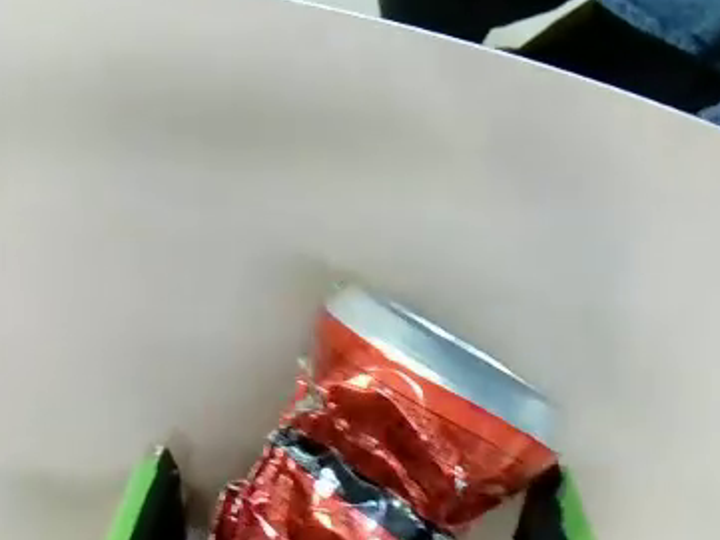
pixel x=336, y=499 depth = 12.0cm.
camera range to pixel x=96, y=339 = 14.9cm.
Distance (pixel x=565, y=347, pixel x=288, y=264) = 6.5cm.
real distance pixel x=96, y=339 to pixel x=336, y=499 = 6.5cm.
